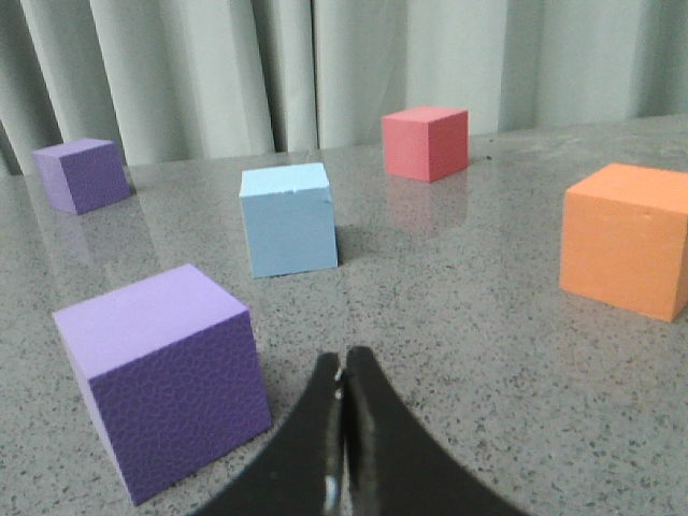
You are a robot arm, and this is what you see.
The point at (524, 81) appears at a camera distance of 0.671 m.
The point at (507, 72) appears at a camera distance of 0.649 m.
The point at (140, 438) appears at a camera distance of 0.194 m.
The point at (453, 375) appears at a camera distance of 0.253 m.
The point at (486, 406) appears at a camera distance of 0.233 m.
